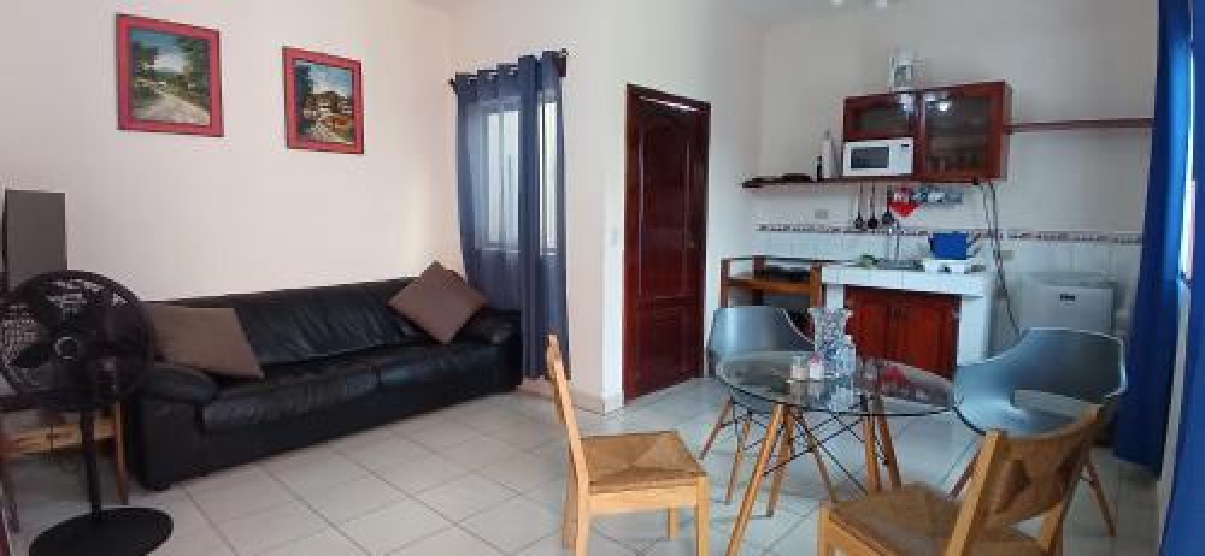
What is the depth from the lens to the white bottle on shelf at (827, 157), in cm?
446.5
